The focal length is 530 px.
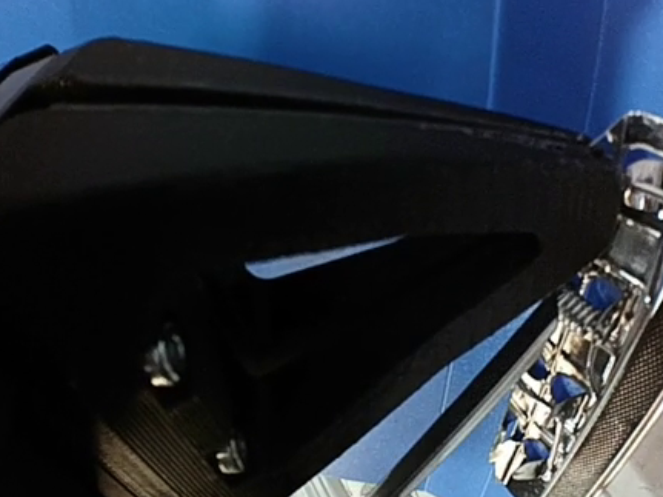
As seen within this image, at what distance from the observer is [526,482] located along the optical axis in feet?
0.371

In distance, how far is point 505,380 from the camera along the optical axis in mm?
85

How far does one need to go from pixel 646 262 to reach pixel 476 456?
8.4 cm

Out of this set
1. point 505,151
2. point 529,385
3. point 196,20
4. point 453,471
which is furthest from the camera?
point 453,471

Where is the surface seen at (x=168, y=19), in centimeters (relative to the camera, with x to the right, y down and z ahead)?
(-2.8, -4.0, 8.3)

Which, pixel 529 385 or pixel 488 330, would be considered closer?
pixel 488 330

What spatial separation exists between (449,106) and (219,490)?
2.36 inches

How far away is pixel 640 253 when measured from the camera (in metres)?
0.071

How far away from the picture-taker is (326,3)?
3.13 inches

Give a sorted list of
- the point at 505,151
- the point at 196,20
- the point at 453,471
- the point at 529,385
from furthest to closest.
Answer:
the point at 453,471 → the point at 529,385 → the point at 196,20 → the point at 505,151

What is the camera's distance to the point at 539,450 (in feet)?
0.347

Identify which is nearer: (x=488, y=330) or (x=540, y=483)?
(x=488, y=330)

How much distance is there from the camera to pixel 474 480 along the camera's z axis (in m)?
0.139

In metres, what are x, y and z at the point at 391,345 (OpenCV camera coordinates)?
(0.008, 0.013, 0.071)

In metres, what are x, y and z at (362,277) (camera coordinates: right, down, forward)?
(0.005, 0.005, 0.083)

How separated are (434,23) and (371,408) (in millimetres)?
62

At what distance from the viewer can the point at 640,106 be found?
0.067 m

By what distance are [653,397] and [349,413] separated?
0.050 m

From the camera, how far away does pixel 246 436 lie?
68 millimetres

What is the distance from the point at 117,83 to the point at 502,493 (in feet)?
0.429

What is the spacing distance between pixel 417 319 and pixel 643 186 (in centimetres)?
3.9

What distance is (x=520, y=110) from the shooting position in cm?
8.4
